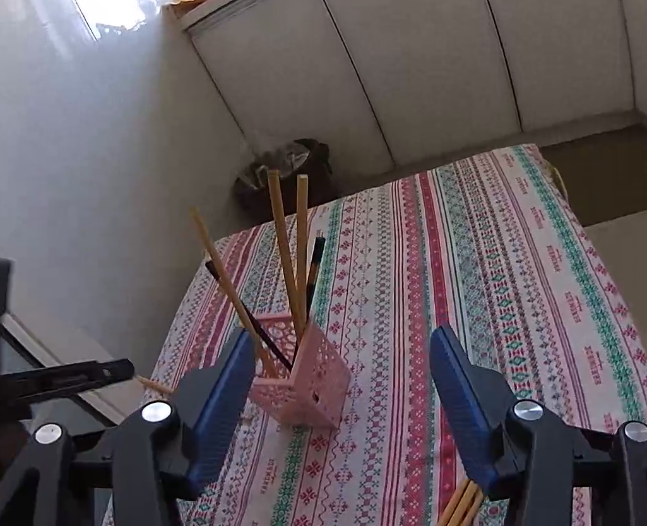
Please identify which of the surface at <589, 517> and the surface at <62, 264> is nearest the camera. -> surface at <589, 517>
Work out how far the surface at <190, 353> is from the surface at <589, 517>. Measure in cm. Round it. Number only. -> 51
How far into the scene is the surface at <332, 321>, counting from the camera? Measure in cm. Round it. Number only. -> 46
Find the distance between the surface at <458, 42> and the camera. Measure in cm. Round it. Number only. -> 84
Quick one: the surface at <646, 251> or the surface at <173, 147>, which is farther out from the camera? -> surface at <173, 147>
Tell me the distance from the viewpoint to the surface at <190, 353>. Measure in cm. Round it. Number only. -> 53
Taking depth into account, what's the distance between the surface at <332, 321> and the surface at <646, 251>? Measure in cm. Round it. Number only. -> 70
